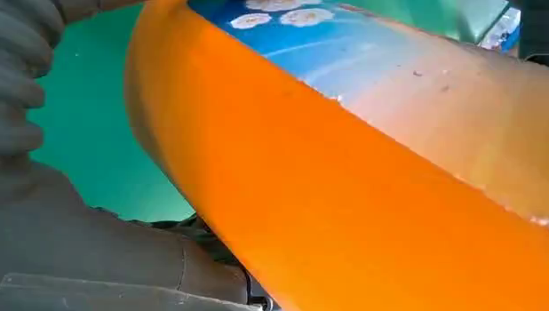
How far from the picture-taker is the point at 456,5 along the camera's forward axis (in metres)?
0.543

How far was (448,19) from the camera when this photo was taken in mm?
551

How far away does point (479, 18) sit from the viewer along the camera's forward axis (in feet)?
2.003

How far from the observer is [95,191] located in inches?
13.18

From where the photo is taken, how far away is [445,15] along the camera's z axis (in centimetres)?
54.0

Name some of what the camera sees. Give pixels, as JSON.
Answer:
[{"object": "bottle", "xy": [423, 208]}]

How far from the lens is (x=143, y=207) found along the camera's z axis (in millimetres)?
381
